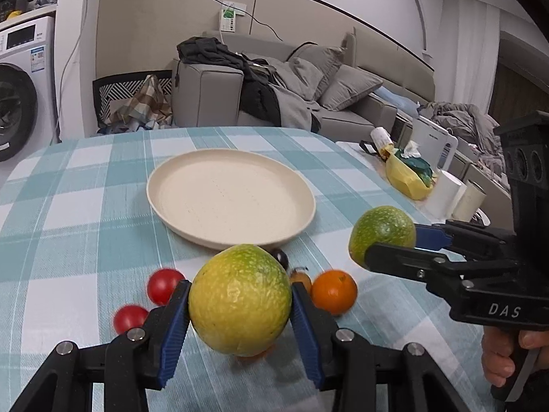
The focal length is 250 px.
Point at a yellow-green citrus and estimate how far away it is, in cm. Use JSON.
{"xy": [240, 300], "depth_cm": 9.0}
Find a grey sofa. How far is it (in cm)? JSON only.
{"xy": [348, 126], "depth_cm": 126.4}
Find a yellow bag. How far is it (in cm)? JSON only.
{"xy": [407, 177], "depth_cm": 57.2}
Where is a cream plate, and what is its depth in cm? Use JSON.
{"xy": [231, 197], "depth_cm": 30.4}
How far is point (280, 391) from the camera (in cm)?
14.3
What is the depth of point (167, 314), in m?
0.089
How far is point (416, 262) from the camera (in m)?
0.116
